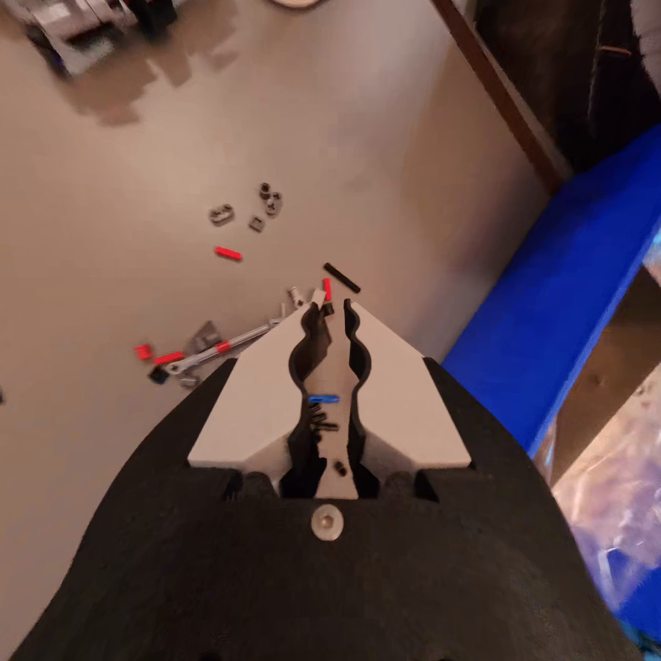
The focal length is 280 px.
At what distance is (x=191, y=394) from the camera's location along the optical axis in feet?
0.261

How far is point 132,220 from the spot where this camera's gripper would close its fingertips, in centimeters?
12.9

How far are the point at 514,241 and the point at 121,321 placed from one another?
306mm

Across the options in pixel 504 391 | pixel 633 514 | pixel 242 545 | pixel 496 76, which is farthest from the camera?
pixel 496 76

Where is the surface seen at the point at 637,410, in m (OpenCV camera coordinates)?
(0.242, 0.063, 0.219)

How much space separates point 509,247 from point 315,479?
249 millimetres

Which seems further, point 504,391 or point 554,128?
point 554,128

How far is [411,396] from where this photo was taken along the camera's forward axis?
80mm

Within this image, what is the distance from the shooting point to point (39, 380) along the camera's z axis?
0.500 ft

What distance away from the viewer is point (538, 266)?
0.659 feet

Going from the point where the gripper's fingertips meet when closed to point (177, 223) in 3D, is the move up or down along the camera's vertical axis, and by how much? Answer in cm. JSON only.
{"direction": "up", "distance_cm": 5.2}

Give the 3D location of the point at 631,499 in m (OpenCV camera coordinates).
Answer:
(0.219, 0.123, 0.202)

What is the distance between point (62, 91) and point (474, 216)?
0.933ft

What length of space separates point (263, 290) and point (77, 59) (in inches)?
6.44

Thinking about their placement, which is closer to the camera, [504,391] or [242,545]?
[242,545]

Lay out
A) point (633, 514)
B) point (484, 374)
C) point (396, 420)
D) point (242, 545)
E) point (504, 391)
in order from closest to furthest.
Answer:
point (242, 545) → point (396, 420) → point (504, 391) → point (484, 374) → point (633, 514)

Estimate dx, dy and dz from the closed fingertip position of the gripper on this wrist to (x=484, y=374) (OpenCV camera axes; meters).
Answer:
(0.094, 0.042, 0.018)

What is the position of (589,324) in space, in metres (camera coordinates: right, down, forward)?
(0.123, -0.003, 0.132)

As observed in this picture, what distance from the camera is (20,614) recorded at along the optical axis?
0.150 metres

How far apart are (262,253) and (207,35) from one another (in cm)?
14.0

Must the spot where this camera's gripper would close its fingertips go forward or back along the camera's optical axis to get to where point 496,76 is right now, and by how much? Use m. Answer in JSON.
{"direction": "forward", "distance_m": 0.086}

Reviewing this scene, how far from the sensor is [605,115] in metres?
0.220

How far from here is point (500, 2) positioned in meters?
0.213

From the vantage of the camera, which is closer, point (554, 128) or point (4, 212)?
point (4, 212)

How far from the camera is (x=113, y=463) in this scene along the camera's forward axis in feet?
0.532

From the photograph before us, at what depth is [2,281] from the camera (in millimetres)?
148

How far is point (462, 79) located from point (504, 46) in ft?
0.144
